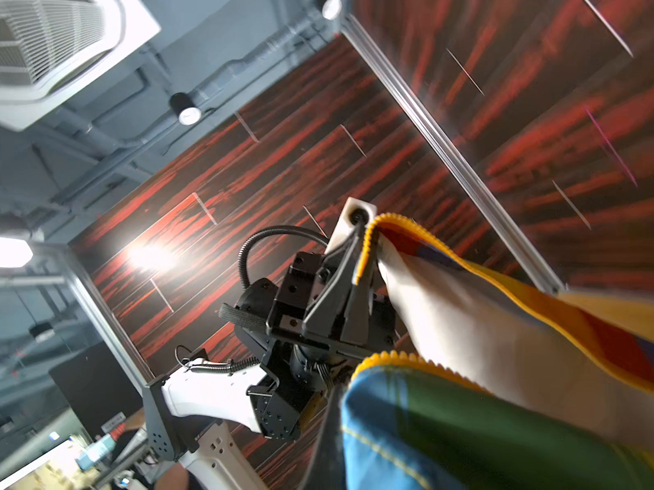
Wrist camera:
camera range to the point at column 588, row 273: 60.1 centimeters
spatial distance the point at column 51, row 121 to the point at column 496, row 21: 269.7 centimeters
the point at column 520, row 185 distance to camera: 62.1 centimeters
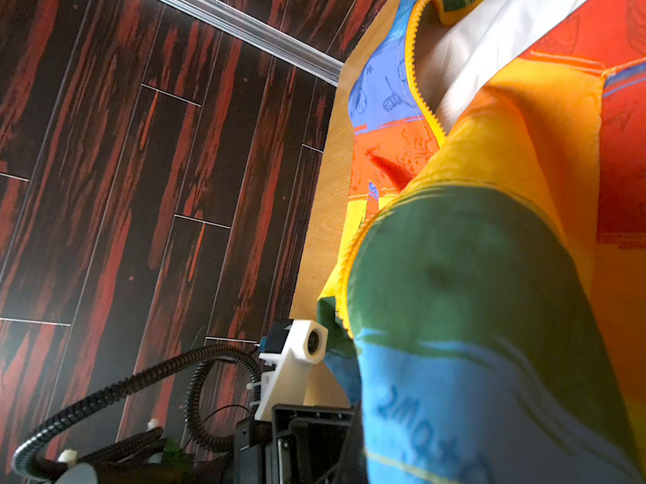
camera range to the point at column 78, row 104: 69.1 centimeters
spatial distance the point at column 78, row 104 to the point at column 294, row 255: 49.7 centimeters
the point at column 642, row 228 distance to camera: 9.7 centimeters
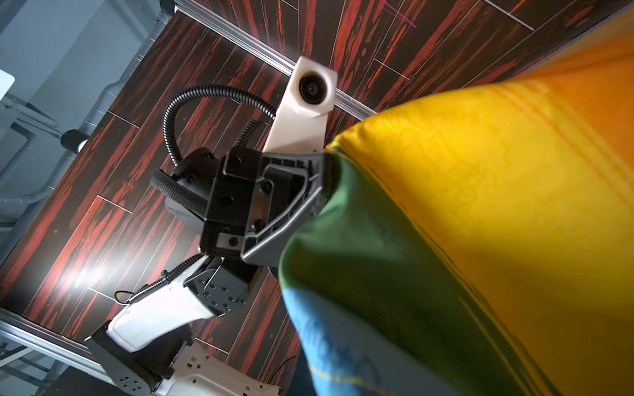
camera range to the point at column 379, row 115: 8.1 centimeters
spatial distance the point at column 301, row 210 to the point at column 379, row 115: 4.5 centimeters
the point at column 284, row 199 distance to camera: 13.1 centimeters
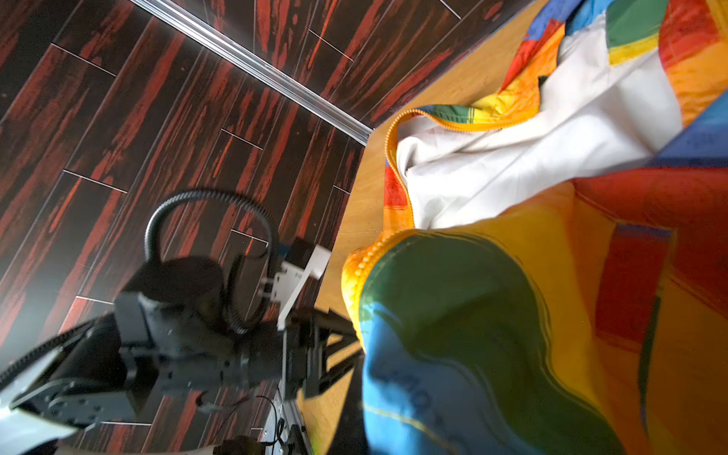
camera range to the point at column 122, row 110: 59.9 centimeters
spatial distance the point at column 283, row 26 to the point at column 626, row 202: 67.9 centimeters
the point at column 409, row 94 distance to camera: 64.5 centimeters
